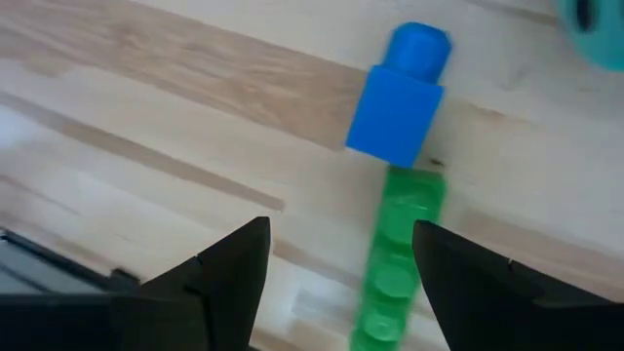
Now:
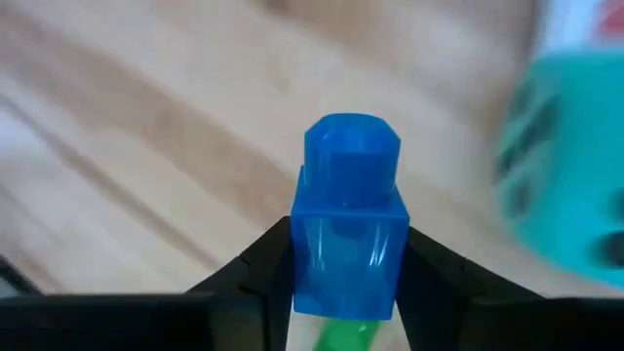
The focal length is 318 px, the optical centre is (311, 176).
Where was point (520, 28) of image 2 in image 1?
out of view
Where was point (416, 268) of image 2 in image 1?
on the gripper
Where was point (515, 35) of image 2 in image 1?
out of view
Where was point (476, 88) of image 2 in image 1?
out of view
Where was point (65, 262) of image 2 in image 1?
[91, 237]
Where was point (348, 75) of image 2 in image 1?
out of view
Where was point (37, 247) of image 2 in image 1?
[60, 229]
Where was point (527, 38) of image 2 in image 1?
out of view
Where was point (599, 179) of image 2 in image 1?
out of view
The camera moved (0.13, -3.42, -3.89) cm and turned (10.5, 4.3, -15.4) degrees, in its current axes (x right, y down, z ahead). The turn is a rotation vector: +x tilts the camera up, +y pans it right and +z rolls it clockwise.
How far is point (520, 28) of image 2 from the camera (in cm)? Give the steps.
Match in image 1: out of view, so can't triangulate
Depth ≈ 17.4 cm
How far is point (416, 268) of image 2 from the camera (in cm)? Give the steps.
Match in image 1: it moves with the camera, so can't triangulate
Depth ≈ 7.8 cm
